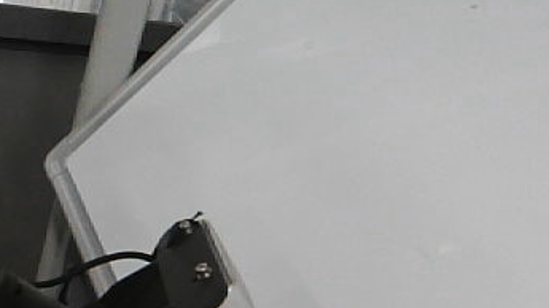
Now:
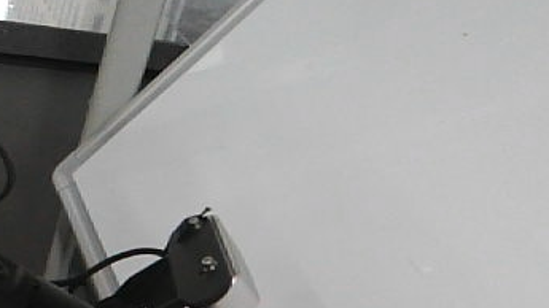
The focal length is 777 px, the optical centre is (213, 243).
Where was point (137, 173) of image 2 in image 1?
[132, 160]
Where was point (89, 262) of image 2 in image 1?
[84, 257]
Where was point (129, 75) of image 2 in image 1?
[121, 57]
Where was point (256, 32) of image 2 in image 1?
[254, 9]
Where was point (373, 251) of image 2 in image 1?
[380, 238]
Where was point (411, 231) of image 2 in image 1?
[420, 215]
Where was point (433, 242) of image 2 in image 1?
[444, 227]
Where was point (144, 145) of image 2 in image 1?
[138, 130]
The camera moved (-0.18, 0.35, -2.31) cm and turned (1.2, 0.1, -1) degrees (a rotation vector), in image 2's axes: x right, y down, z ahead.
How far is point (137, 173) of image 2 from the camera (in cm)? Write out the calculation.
Same point in image 1: (132, 160)
Lens distortion: small
Corrected for the turn = (132, 160) rotated by (-1.2, -0.1, 1) degrees = (132, 175)
Disparity in x = 132 − 137 = -5 px, too small to triangulate
Estimated depth ≈ 63.0 cm
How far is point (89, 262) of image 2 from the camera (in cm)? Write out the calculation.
Same point in image 1: (84, 257)
Lens distortion: small
Corrected for the turn = (84, 257) rotated by (-1.2, -0.1, 1) degrees = (82, 271)
Disparity in y = 271 − 262 = 9 px, too small to triangulate
Estimated depth ≈ 60.9 cm
